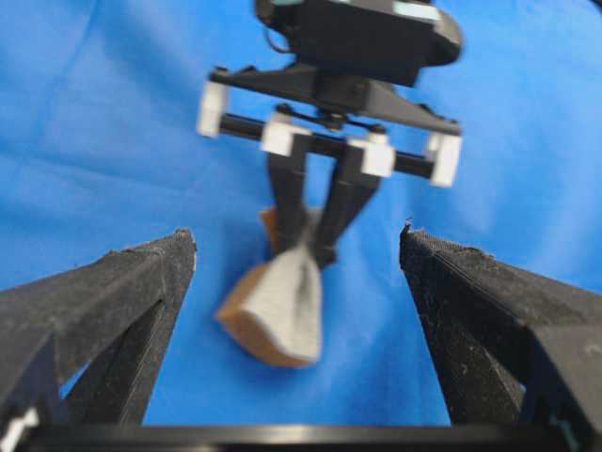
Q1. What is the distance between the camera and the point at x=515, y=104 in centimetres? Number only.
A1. 50.0

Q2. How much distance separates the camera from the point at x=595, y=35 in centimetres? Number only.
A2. 58.1

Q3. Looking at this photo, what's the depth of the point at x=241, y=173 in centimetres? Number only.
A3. 41.4

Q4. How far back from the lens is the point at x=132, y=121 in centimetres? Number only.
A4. 42.3

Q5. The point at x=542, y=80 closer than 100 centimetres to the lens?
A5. yes

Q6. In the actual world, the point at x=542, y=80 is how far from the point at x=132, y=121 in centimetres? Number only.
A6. 35.2

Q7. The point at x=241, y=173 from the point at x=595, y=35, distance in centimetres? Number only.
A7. 40.1

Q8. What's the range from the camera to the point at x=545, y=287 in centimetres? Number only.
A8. 11.0

